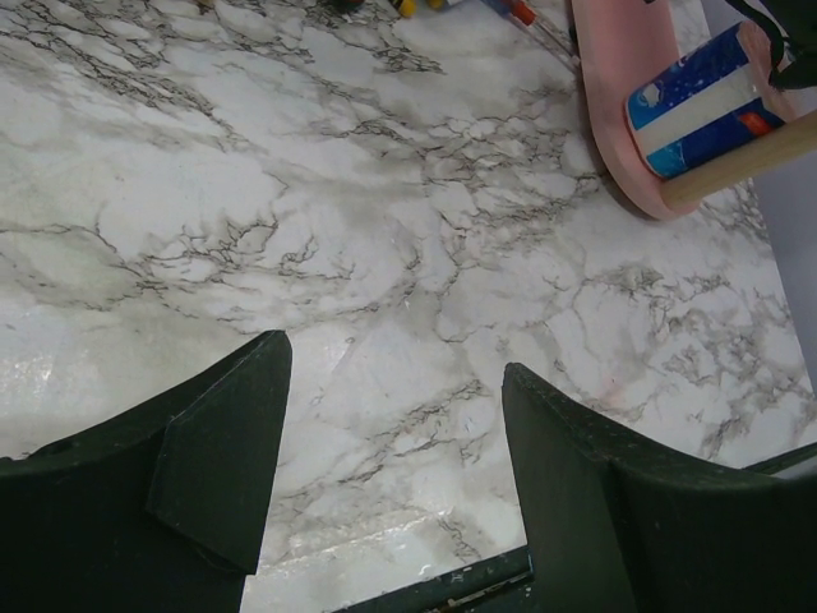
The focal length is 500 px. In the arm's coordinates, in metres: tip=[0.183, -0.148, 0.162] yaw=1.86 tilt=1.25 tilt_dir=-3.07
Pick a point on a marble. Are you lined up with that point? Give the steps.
Marble: pixel (378, 185)
Spot straight below the gripper: (253, 420)
Gap right in the image ≈ 0.072 m
Gap up in the image ≈ 0.167 m
Image right, in the arm's axes = (cos(yaw), sin(yaw)) = (cos(1.86), sin(1.86)) = (-0.285, 0.958)
Image up, in the arm's axes = (-sin(yaw), cos(yaw)) = (-0.958, -0.285)
Move = gap right × image right + gap up × image up = 0.072 × (-0.285, 0.958) + 0.167 × (-0.958, -0.285) = (-0.181, 0.021) m
Goal = tip + move = (0.183, -0.148) + (-0.181, 0.021) = (0.002, -0.127) m
Length of the move = √((-0.181)² + 0.021²) = 0.182 m
Lined up (within 0.02 m)? 0.182 ≥ 0.02, so no
